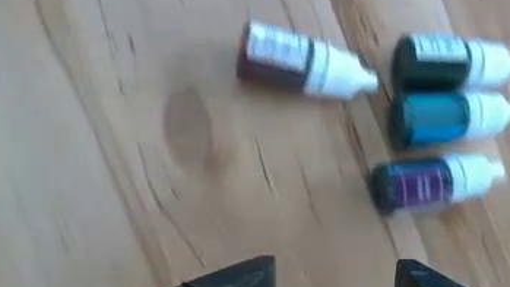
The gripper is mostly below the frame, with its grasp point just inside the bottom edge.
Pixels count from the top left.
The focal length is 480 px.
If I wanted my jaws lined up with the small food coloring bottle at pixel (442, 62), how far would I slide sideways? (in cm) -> 4.0 cm right
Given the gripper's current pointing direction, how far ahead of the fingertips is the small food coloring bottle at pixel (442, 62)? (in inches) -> approx. 2.9 in
